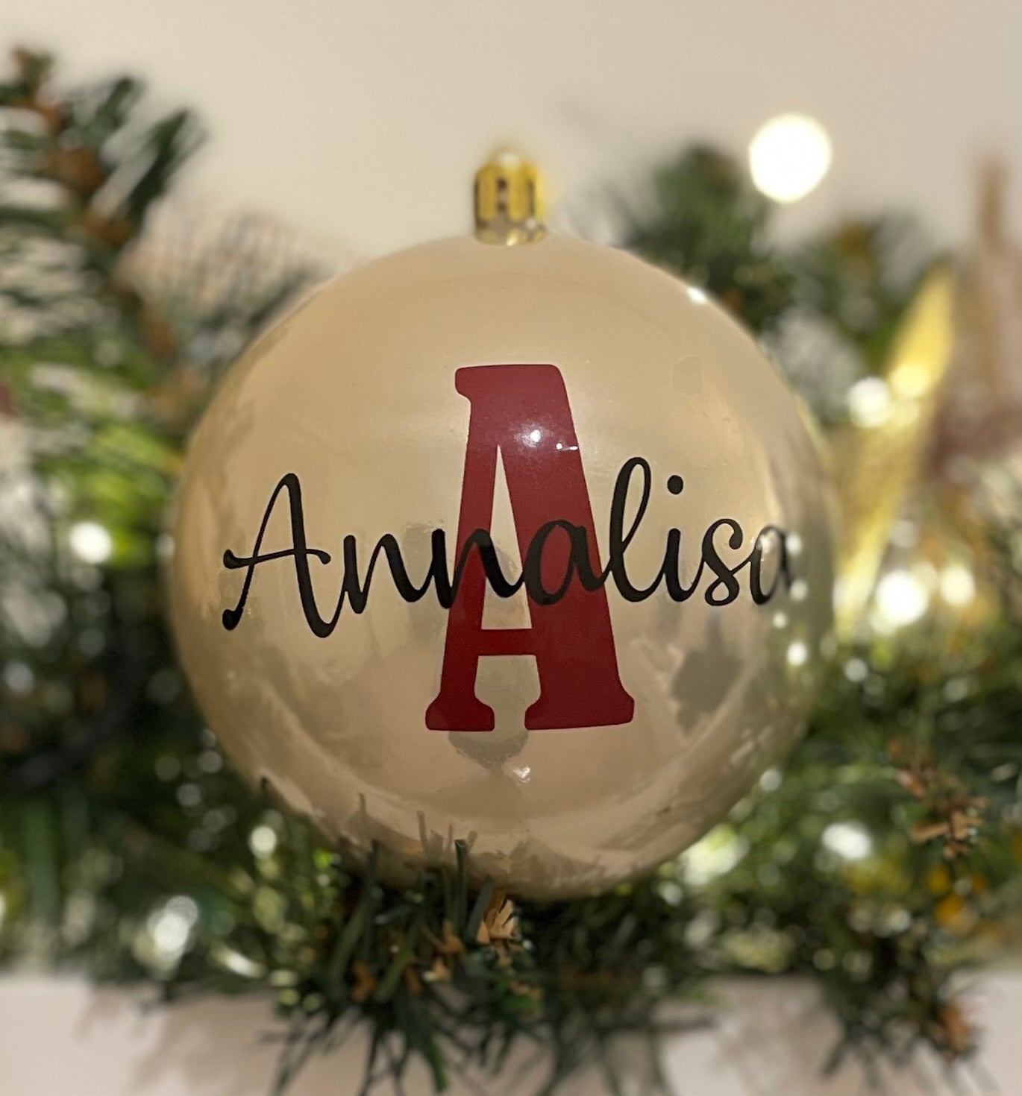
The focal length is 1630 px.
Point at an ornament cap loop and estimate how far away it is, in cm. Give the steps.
Location: (508, 200)
Edges: (503, 150), (512, 246)
Span in pixels = sqrt((512 - 503)**2 + (246 - 150)**2) = 96 px
Real span ~ 1.2 cm
Distance = focal length * real span / span in pixels = 1630 * 1.2 / 96 = 20.4 cm
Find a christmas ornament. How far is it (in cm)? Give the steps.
Location: (506, 560)
Edges: (386, 259), (632, 872)
Span in pixels = sqrt((632 - 386)**2 + (872 - 259)**2) = 661 px
Real span ~ 7.7 cm
Distance = focal length * real span / span in pixels = 1630 * 7.7 / 661 = 19.0 cm
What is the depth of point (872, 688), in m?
0.24
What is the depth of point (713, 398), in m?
0.20
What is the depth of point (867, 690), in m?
0.24
